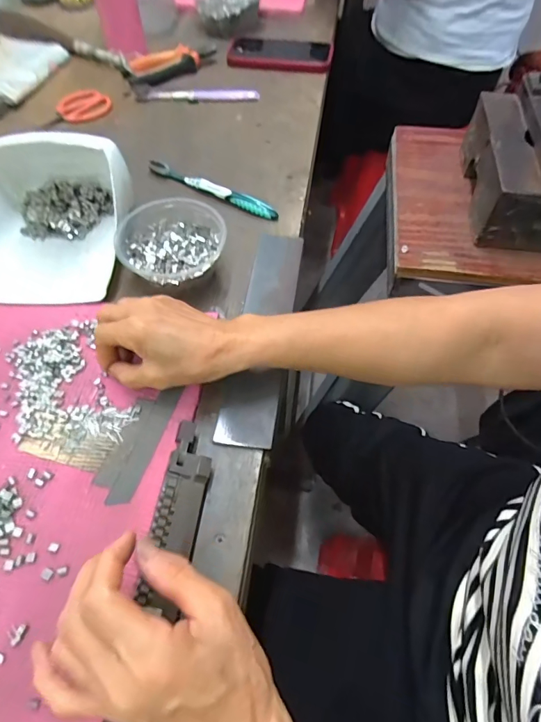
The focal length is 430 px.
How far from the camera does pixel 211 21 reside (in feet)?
2.393

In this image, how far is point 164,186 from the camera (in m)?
0.550

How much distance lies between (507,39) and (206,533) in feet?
3.715

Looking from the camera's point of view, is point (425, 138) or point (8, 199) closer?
point (8, 199)

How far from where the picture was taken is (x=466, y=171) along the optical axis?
23.29 inches

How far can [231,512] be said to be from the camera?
1.101 feet

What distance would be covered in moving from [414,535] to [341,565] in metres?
0.340

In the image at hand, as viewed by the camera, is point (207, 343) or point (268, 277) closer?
point (207, 343)

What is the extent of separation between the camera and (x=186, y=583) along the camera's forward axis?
241 mm

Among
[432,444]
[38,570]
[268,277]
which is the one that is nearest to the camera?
[38,570]

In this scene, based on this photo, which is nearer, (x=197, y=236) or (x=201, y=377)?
(x=201, y=377)

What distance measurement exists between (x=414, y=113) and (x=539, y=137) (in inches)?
24.12

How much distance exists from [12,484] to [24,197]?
1.107 feet

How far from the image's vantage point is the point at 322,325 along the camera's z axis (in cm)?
34.3

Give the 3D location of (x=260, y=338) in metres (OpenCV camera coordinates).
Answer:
(-0.008, -0.018, 0.335)

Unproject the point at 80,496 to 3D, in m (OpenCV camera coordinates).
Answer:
(-0.146, 0.104, 0.329)

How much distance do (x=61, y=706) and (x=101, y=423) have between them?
189 mm

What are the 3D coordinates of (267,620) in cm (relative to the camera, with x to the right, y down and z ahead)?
(-0.4, 29.2, 48.0)

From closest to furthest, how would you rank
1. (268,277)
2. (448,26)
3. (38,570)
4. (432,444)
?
(38,570), (268,277), (432,444), (448,26)

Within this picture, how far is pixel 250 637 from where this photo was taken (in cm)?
23.6

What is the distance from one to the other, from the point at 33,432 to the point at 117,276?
0.168m

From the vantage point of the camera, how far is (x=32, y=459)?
34.3 centimetres

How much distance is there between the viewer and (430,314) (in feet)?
1.107
